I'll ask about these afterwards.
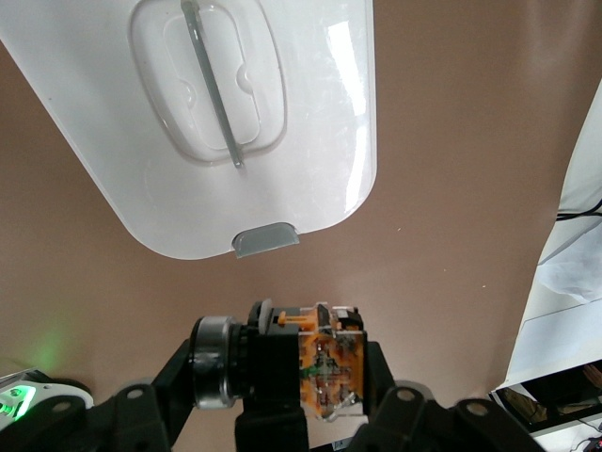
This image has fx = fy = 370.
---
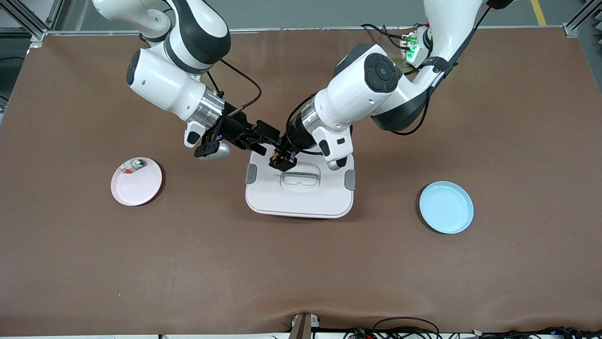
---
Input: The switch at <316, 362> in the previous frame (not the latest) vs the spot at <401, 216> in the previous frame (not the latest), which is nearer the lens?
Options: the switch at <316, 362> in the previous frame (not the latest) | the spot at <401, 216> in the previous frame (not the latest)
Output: the switch at <316, 362> in the previous frame (not the latest)
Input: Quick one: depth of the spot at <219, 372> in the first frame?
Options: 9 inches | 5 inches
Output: 5 inches
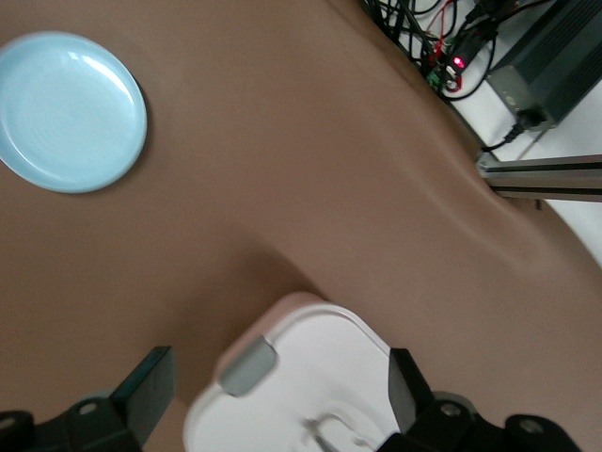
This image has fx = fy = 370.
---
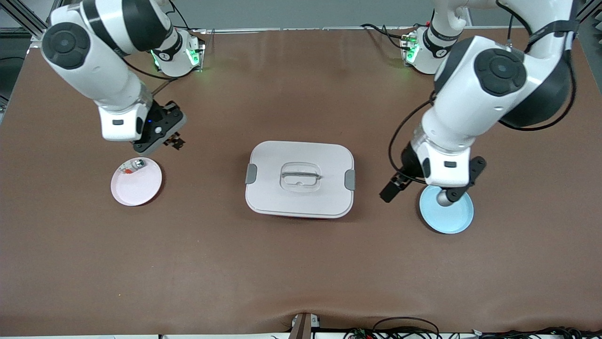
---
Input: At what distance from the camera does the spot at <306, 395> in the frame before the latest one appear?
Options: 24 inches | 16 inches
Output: 16 inches
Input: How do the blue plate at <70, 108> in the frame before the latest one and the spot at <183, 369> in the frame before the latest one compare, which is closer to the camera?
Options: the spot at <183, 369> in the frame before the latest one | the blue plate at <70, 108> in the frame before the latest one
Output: the blue plate at <70, 108> in the frame before the latest one
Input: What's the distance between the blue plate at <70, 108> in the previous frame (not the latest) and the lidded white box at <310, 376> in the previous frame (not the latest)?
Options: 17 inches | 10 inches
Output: 17 inches
